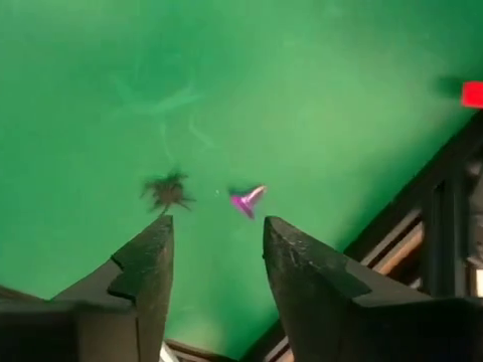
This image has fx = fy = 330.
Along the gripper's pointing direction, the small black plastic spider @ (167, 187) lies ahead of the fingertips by 9.4 centimetres.
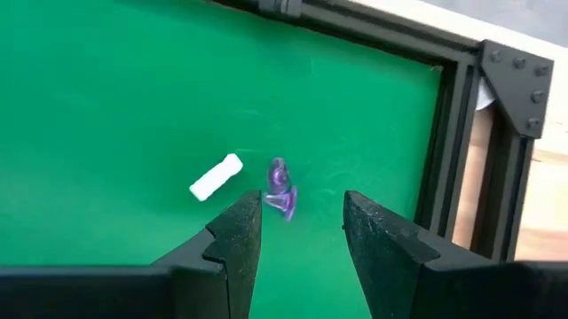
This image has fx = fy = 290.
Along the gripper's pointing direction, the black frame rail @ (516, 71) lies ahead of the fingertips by 11.4 centimetres.
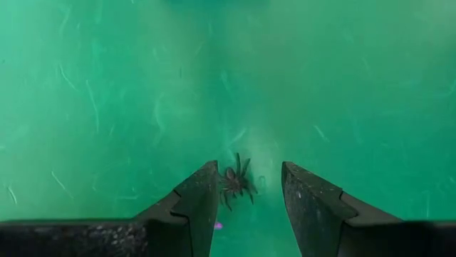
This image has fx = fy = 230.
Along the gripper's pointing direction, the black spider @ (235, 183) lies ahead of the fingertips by 3.2 centimetres.
